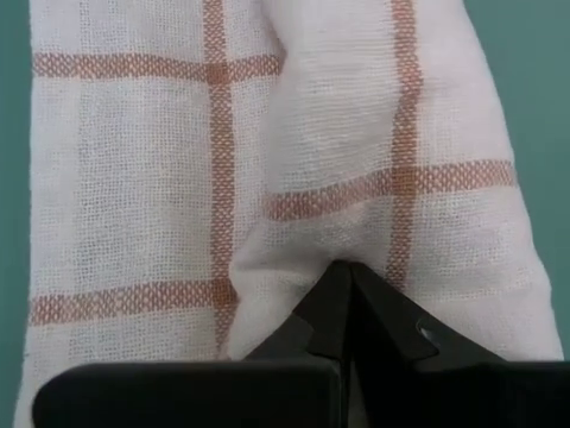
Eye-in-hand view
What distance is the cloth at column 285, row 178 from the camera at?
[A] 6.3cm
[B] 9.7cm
B
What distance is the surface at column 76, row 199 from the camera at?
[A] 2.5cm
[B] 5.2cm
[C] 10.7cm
C
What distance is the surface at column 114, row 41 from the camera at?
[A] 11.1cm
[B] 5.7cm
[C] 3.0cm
A
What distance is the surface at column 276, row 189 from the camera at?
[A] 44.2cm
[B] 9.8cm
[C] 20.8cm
B
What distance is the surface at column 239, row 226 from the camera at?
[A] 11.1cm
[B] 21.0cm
A
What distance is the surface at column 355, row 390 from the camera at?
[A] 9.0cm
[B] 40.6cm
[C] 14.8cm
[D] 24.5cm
A
